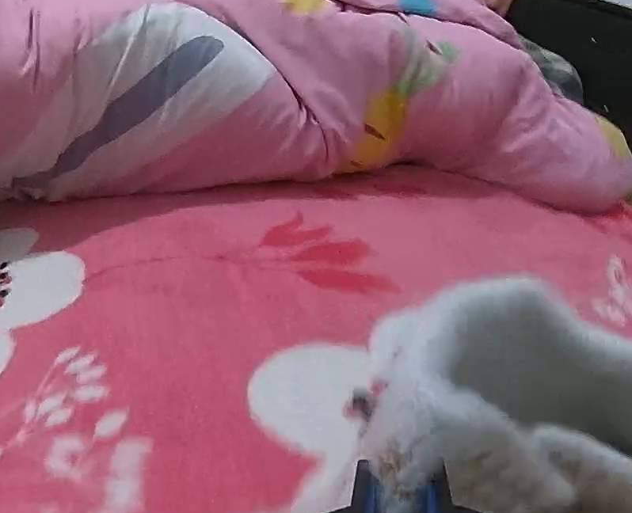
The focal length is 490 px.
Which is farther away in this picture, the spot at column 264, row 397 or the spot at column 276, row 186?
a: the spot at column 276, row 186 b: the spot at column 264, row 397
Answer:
a
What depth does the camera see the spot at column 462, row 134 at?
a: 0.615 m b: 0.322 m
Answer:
a
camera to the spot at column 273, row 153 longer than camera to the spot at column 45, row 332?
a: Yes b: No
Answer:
a
